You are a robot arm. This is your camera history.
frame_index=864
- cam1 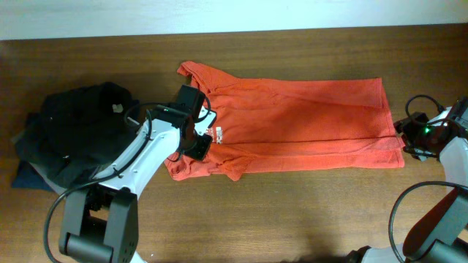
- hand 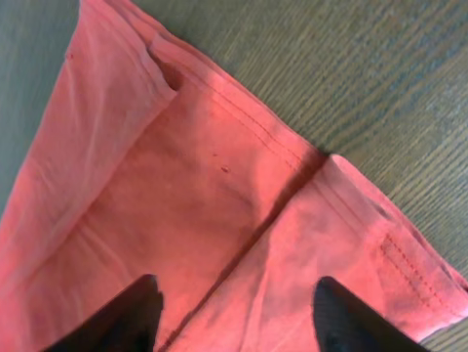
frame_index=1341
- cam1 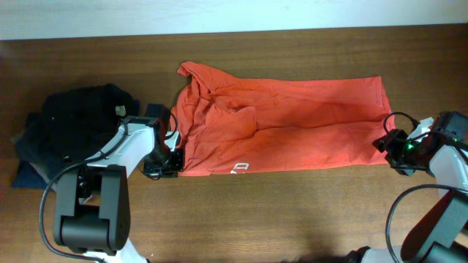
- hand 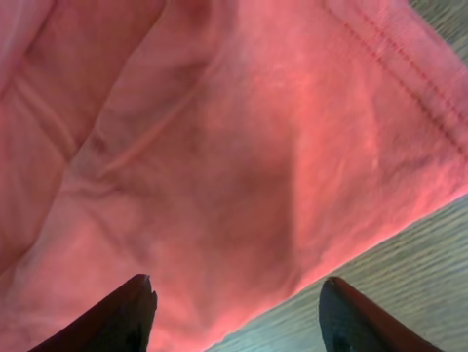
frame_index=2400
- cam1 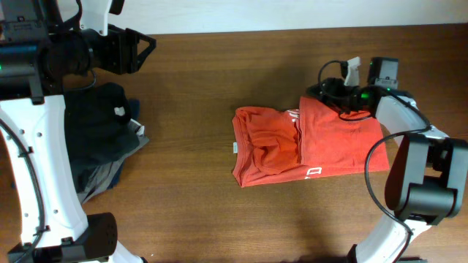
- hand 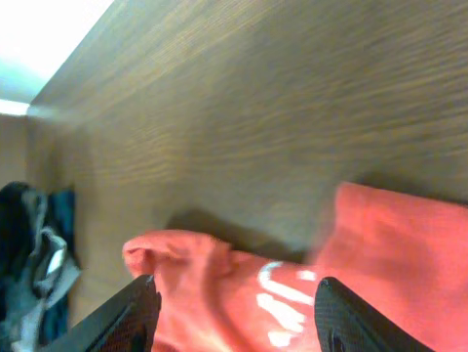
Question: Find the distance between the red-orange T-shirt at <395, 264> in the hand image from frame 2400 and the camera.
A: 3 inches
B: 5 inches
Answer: B

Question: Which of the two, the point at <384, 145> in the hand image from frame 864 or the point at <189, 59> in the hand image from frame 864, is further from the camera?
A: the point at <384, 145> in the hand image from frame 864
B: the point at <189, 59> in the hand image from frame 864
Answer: B

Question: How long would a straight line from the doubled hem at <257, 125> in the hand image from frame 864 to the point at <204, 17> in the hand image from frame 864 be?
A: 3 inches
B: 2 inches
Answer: A

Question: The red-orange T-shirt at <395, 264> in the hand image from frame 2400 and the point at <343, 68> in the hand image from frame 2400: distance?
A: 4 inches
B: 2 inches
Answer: A

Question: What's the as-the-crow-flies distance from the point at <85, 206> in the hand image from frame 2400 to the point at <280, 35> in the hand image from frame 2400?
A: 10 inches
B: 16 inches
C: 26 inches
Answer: B

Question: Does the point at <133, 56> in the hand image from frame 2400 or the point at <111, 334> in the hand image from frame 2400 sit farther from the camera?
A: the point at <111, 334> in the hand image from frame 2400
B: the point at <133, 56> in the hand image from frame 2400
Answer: B

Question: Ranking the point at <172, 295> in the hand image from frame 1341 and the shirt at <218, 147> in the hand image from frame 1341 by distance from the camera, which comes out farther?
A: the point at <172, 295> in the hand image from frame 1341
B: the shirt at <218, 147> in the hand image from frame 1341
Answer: A

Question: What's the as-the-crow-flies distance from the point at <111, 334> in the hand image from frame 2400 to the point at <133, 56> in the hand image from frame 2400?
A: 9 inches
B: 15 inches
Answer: B

